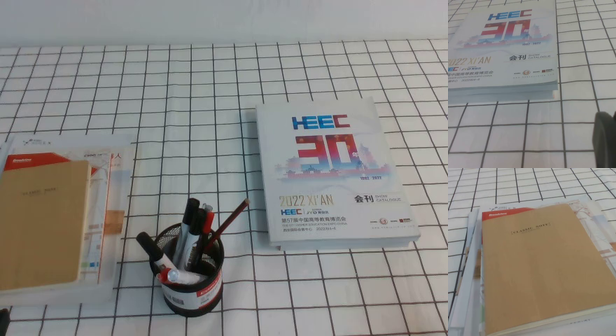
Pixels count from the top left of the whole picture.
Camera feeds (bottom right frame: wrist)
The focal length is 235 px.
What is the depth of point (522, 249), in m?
0.305
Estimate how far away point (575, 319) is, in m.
0.238
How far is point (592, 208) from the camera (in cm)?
43.1
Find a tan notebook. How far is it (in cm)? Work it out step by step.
Pixel: (542, 269)
Endpoints: (484, 272), (606, 265)
Apparent size = √((606 - 484)² + (272 - 265)²) = 122 px
Physical size ≈ 14.3 cm
Depth = focal length × physical size / apparent size = 235 × 14.3 / 122 = 27.5 cm
